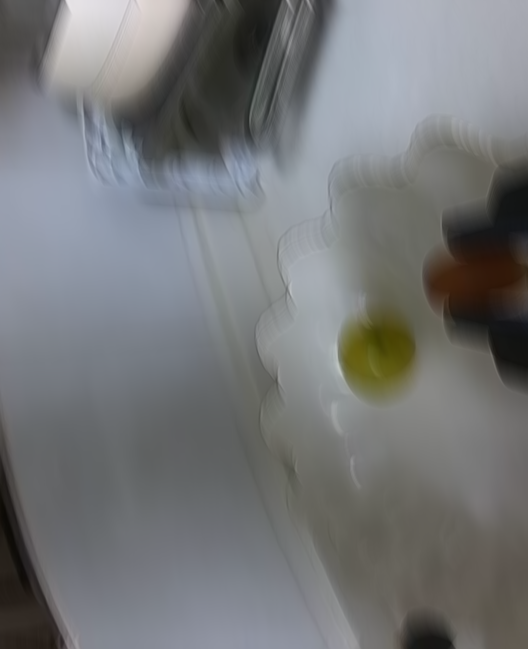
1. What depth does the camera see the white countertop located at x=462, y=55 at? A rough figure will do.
224 mm
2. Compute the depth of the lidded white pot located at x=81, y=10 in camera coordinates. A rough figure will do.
206 mm
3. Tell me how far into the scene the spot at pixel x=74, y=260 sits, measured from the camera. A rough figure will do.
346 mm
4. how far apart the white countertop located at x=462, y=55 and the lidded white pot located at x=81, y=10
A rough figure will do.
245 mm
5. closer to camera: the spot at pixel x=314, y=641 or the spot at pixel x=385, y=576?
the spot at pixel x=385, y=576
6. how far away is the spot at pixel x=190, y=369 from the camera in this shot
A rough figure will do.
363 mm
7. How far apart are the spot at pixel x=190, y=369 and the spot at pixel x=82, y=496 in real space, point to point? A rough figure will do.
138 mm
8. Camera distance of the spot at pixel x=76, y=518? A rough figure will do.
268 mm
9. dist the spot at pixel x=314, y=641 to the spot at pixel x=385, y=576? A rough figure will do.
117 mm
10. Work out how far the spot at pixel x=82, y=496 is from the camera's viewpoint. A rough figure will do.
276 mm
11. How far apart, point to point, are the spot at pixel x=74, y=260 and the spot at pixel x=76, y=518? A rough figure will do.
201 mm
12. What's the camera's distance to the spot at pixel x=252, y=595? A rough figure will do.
301 mm
